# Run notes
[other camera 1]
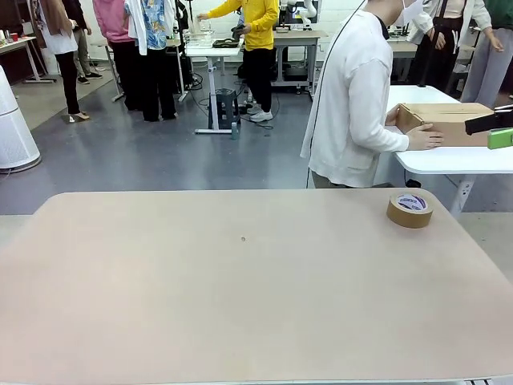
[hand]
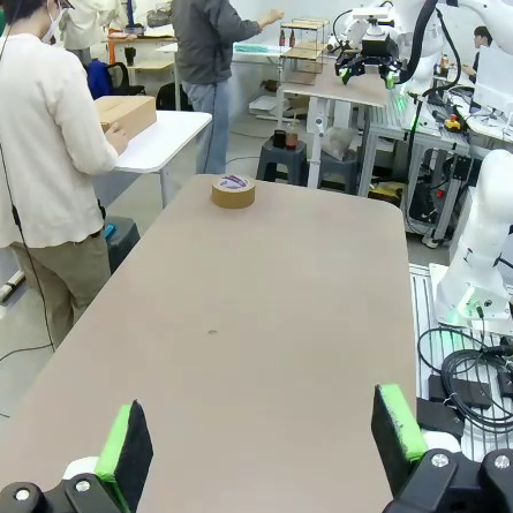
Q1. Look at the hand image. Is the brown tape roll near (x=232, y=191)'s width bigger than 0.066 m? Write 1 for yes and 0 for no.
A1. 1

